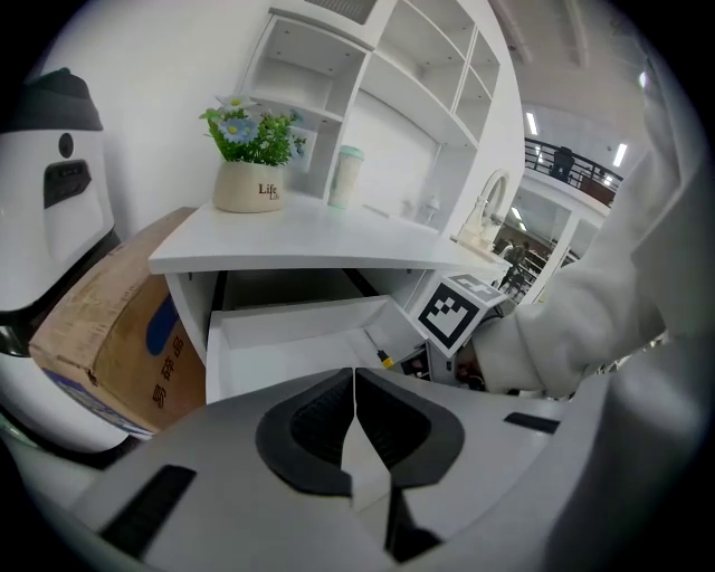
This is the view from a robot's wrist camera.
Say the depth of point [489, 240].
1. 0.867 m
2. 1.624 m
2.

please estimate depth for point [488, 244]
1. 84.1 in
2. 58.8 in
2.

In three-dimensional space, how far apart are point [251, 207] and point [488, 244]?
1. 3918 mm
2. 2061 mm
2.

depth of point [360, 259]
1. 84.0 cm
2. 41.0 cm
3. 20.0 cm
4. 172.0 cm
3.

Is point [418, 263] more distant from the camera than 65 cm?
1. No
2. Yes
1.

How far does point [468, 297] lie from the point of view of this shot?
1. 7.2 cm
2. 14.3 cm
2.

